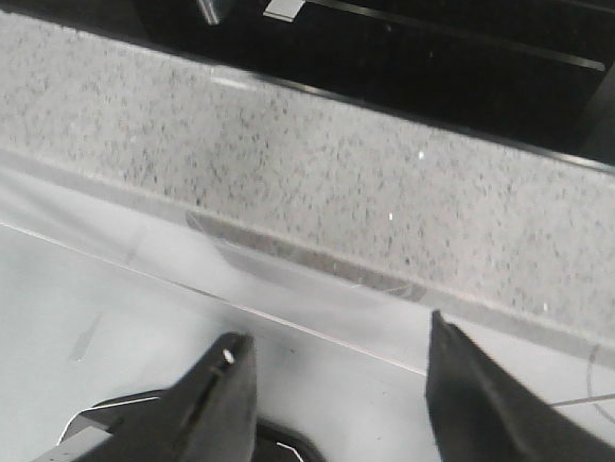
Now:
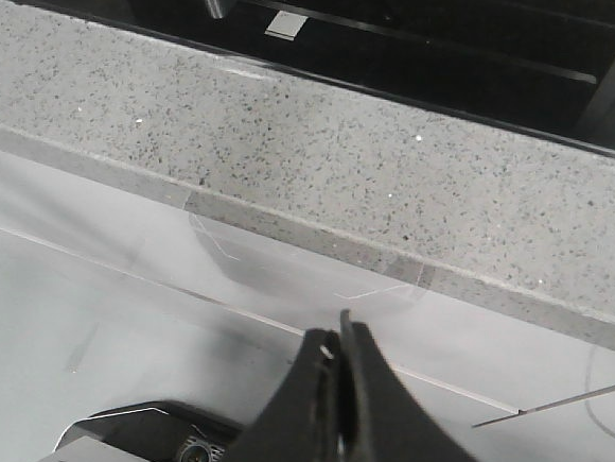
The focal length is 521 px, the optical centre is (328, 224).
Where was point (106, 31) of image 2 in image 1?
[98, 42]
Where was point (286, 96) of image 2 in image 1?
[284, 111]
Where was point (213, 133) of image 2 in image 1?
[210, 150]
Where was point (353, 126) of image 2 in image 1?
[354, 143]
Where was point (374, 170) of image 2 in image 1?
[375, 190]
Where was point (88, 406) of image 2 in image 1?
[93, 395]
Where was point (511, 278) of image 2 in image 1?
[515, 304]
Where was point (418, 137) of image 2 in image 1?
[420, 154]
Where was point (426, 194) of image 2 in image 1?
[429, 216]
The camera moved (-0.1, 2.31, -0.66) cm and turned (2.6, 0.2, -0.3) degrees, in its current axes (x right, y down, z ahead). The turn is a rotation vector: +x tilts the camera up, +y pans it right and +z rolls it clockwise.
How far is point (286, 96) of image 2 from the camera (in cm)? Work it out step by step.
In image 1: (284, 111)
Lens distortion: small
Without the rotation = (284, 111) rotated by (-2.6, -0.2, 0.3) degrees = (283, 135)
Disparity in y = 135 − 96 = 39 px
Pixels from centre = 135 − 224 = -89 px
Depth = (focal length × move down − pixels from centre × move ahead) / disparity = (521 × 2.31 − (-89) × (-0.66)) / 39 = (1203.51 − 58.74) / 39 = 1144.77 / 39 = 29.4 cm
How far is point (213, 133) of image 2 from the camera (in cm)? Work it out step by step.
In image 1: (210, 150)
Lens distortion: small
Without the rotation = (210, 150) rotated by (-2.6, -0.2, 0.3) degrees = (209, 173)
Disparity in y = 173 − 133 = 40 px
Pixels from centre = 173 − 224 = -51 px
Depth = (focal length × move down − pixels from centre × move ahead) / disparity = (521 × 2.31 − (-51) × (-0.66)) / 40 = (1203.51 − 33.66) / 40 = 1169.85 / 40 = 29.2 cm
